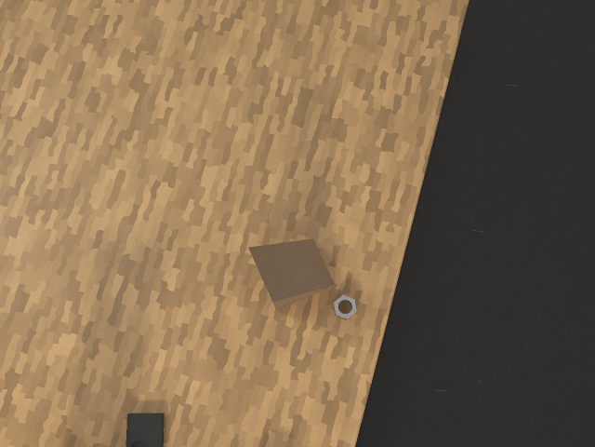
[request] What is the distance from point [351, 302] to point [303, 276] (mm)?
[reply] 76
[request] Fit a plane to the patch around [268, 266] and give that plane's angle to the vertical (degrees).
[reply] 31
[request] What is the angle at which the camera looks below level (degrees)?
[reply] 78
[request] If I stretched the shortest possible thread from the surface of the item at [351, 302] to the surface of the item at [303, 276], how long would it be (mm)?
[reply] 16
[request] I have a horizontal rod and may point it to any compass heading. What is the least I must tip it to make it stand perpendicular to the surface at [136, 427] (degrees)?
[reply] 90
